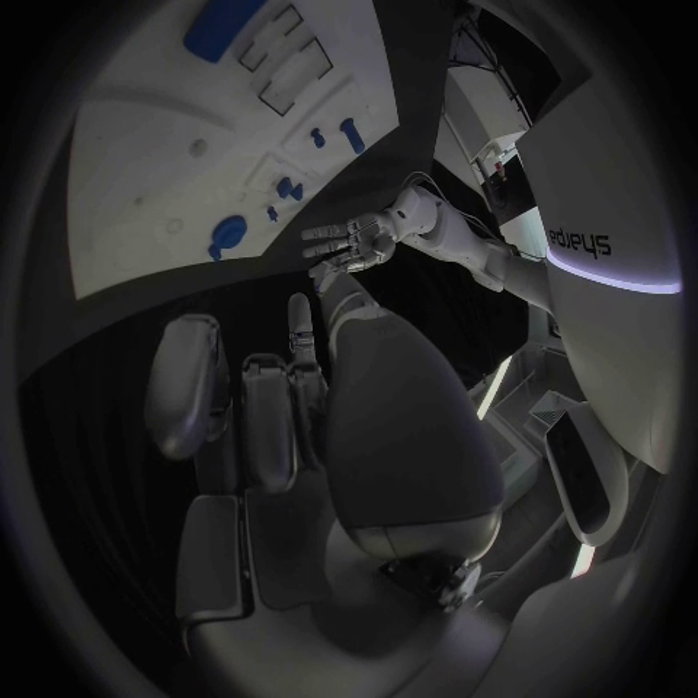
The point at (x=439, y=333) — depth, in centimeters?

123.3 cm, roughly.

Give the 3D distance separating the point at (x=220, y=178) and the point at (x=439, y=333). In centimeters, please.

Close to 132.9 cm.

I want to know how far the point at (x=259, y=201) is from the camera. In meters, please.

Depth: 0.265 m.

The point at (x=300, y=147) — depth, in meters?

The camera is 0.210 m from the point at (x=300, y=147).

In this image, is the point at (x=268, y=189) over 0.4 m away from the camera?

No

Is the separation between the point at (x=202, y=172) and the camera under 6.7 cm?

No

